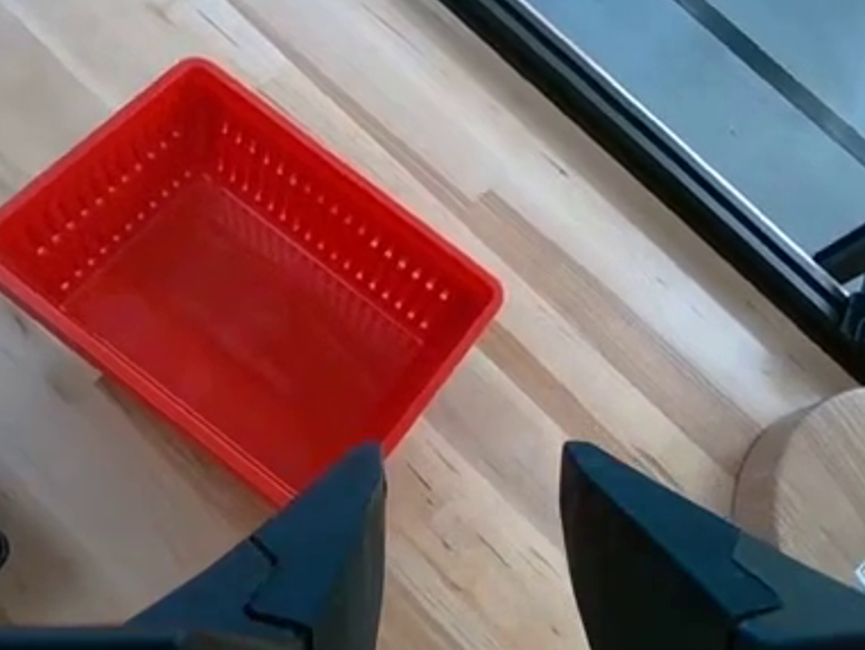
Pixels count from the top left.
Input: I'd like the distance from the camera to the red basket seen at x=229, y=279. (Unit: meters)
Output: The distance between the lens and the red basket seen at x=229, y=279 is 0.326 meters.
